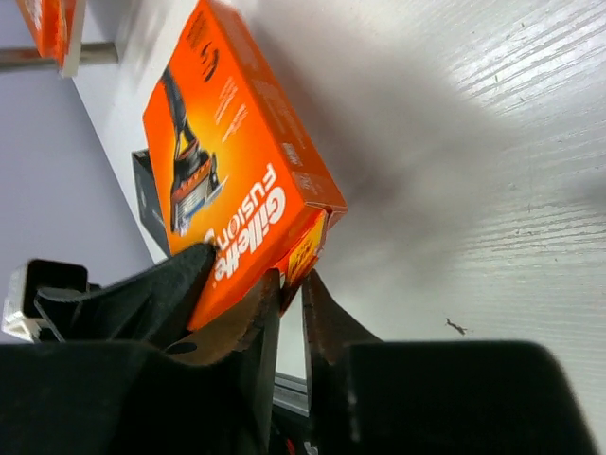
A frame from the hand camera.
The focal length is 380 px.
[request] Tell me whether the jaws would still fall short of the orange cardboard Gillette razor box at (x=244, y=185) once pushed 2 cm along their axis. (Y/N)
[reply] Y.
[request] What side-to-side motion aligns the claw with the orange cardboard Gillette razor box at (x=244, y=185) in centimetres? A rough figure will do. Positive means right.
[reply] -2
